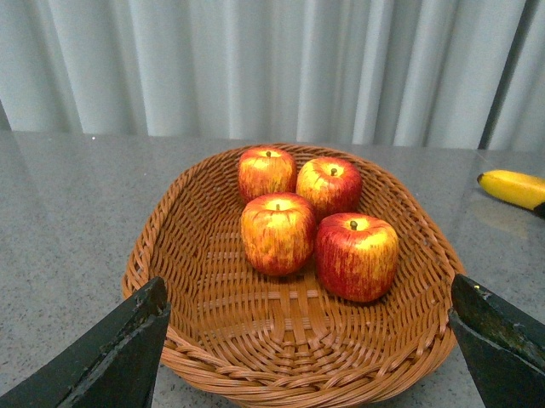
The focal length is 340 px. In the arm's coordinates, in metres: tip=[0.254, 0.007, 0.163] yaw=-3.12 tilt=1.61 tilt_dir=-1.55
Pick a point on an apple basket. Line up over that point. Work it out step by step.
Apple basket: at (256, 339)
Going straight down, the gripper lands: below the picture
Offset right in the picture ≈ -0.016 m
Offset up in the picture ≈ 0.090 m
Picture right, in the arm's axes = (cos(yaw), sin(yaw)) = (cos(-3.12), sin(-3.12)) = (-1.000, -0.022)
Picture up, in the arm's axes = (-sin(yaw), cos(yaw)) = (0.022, -1.000)
Move = offset right × picture right + offset up × picture up = -0.016 × (-1.000, -0.022) + 0.090 × (0.022, -1.000) = (0.018, -0.090) m
Target = tip + move = (0.254, 0.007) + (0.018, -0.090) = (0.272, -0.083) m
Length of the move = √(0.018² + (-0.090)²) = 0.092 m
Lined up already (within 0.02 m)? 0.092 ≥ 0.02, so no
